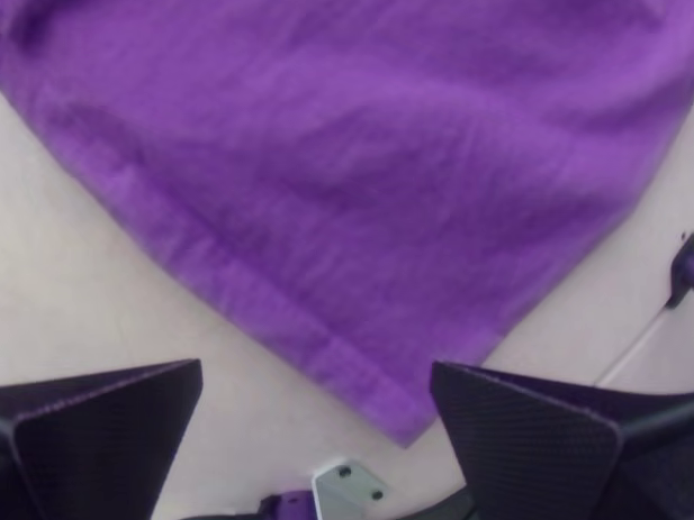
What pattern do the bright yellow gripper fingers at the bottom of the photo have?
The gripper fingers aren't yellow; they are dark, nearly black, with fine ridges.
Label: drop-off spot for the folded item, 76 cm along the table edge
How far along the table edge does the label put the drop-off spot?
The label puts it 76 cm along the table edge.
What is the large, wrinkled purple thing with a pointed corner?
It is a piece of fabric, such as a cloth.
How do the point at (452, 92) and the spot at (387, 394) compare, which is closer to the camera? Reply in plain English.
The point at (452, 92) sits closer.
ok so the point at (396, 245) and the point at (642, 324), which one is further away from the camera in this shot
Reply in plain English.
That would be the point at (642, 324).
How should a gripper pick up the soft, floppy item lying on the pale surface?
Pinch a corner and lift gently.
